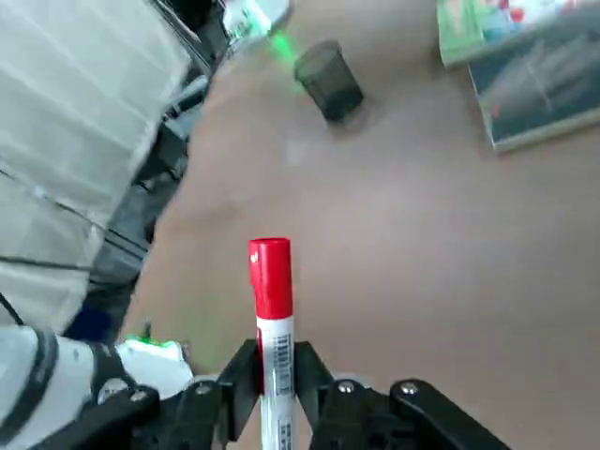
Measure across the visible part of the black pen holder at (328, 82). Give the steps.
Real span: about 7.8 cm
Opposite edges: (309, 95), (348, 67)
Apparent span = sqrt((348 - 309)^2 + (95 - 67)^2) = 48 px
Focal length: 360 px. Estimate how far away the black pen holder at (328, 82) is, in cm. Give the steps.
Depth = focal length * real span / apparent span = 360 * 7.8 / 48 = 58.5 cm
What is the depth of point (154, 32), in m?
1.73
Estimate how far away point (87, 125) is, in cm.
137.1
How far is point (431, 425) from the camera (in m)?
0.09
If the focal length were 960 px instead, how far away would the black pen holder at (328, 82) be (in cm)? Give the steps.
Depth = focal length * real span / apparent span = 960 * 7.8 / 48 = 156.0 cm
